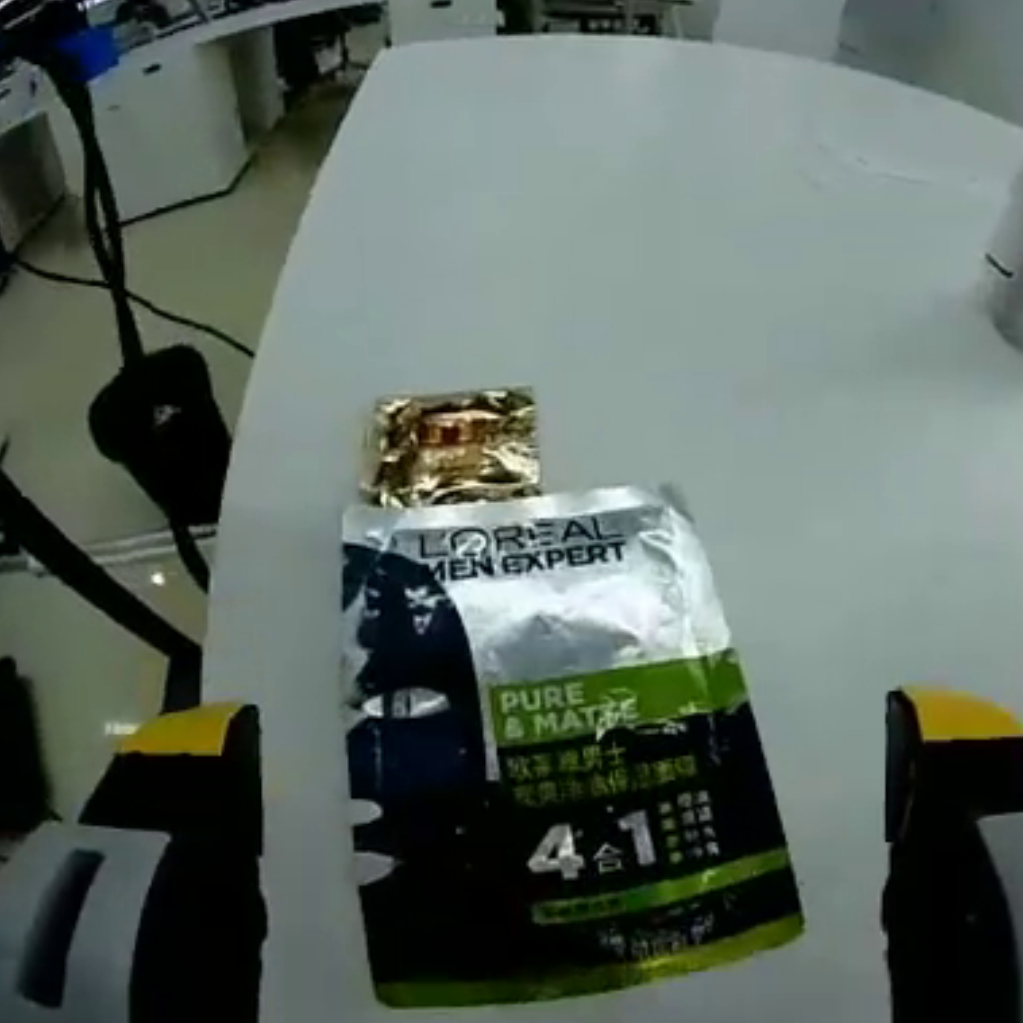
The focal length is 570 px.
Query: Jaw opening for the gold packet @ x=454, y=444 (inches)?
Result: Around 2.5 in.
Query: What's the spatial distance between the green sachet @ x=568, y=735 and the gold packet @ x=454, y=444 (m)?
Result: Around 0.110 m.
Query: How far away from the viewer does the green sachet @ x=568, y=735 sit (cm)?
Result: Around 14.1 cm.
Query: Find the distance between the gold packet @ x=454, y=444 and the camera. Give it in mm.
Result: Around 206 mm.
